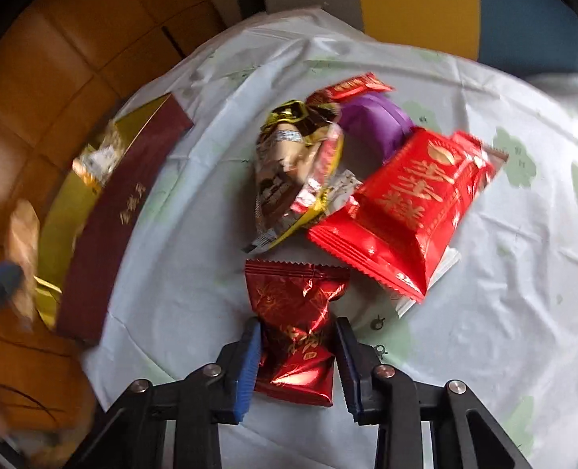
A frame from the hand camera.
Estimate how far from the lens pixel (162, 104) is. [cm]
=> 20.7 cm
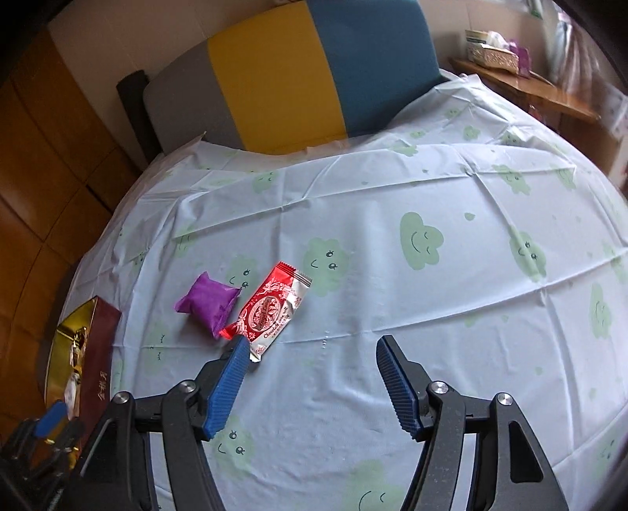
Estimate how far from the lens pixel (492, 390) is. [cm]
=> 12.9 cm
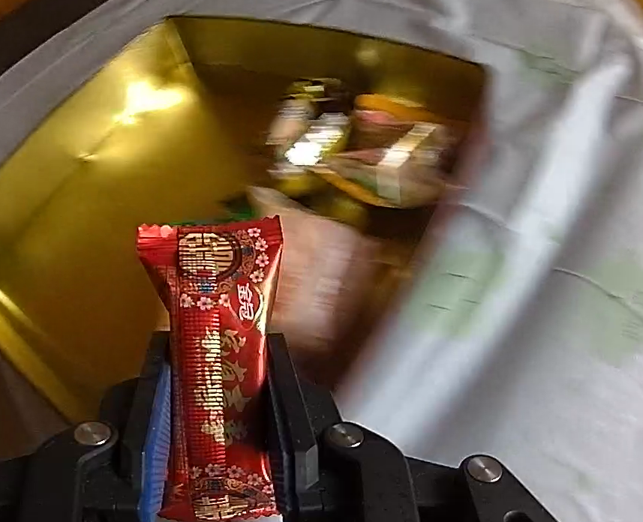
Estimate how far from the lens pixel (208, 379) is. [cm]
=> 10.0 cm
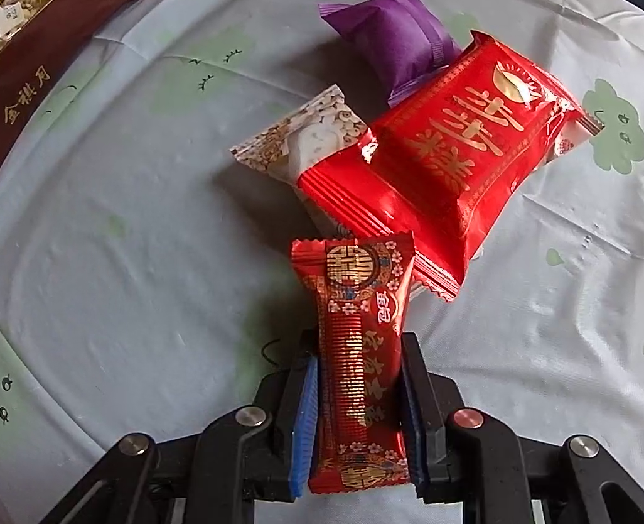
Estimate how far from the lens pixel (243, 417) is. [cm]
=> 8.0 cm
